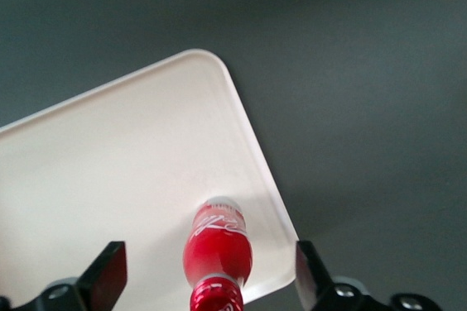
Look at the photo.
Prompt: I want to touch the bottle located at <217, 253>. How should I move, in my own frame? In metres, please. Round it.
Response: right 0.00 meters; down 0.03 meters; forward 0.06 meters

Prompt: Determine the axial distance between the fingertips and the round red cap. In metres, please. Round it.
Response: 0.01 meters

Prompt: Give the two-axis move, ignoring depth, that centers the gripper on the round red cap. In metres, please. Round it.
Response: right 0.00 meters; down 0.04 meters

